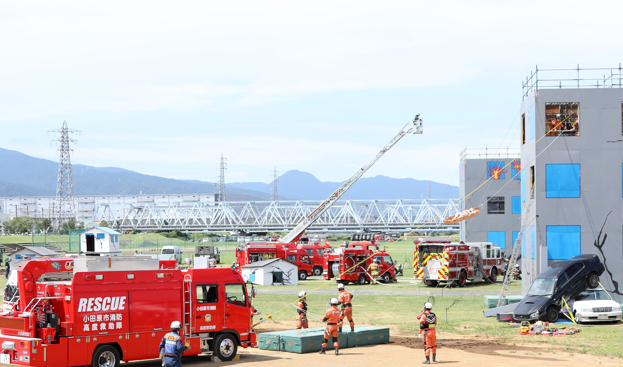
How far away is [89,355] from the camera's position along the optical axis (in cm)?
1629

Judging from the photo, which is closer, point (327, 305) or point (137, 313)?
point (137, 313)

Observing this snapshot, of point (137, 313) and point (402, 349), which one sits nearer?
point (137, 313)

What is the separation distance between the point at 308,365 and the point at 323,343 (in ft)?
7.28

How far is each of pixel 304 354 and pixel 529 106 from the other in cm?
2107

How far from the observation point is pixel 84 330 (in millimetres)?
16132

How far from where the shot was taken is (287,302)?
3515 centimetres

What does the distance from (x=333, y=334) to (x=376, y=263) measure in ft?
91.3

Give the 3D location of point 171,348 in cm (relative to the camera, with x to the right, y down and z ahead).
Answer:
(-298, 350, 1402)

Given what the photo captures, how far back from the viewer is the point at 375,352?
20.6 metres

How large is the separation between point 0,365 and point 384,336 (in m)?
11.9

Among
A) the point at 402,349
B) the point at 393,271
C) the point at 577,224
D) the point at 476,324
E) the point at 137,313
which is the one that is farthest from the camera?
the point at 393,271

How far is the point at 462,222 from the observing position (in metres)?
73.1

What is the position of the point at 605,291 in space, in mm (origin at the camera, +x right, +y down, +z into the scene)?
(13717, 5058, 30749)

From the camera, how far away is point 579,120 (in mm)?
32906

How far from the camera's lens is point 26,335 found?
15.9 metres

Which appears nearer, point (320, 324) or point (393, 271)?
point (320, 324)

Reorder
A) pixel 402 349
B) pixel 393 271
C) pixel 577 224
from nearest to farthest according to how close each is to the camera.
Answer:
pixel 402 349 → pixel 577 224 → pixel 393 271

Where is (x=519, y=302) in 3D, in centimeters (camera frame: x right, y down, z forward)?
(891, 510, 2822)

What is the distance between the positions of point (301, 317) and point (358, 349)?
2.58 m

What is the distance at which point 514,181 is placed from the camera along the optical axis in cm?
6681

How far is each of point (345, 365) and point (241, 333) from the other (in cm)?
331

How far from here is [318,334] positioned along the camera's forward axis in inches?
835
